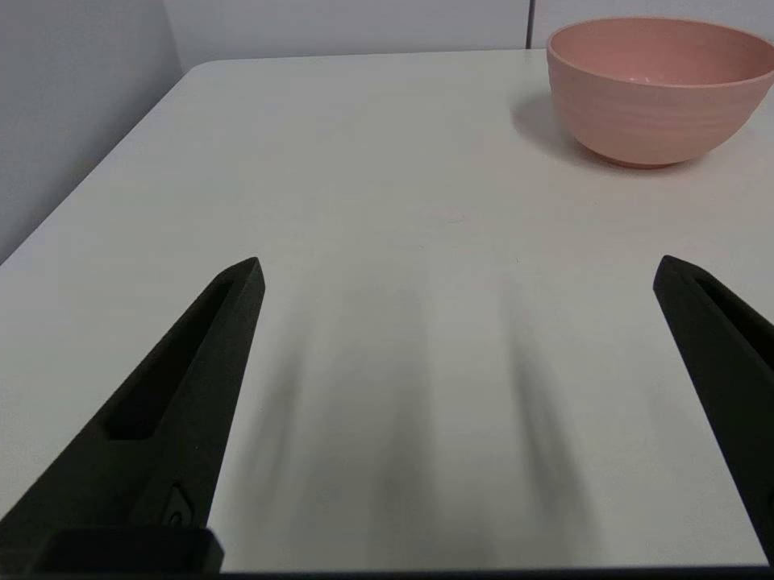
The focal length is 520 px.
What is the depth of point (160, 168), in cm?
39.1
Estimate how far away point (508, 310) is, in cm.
26.2
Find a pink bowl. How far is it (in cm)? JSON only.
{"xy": [661, 88], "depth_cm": 29.5}
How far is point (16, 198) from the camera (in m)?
0.336
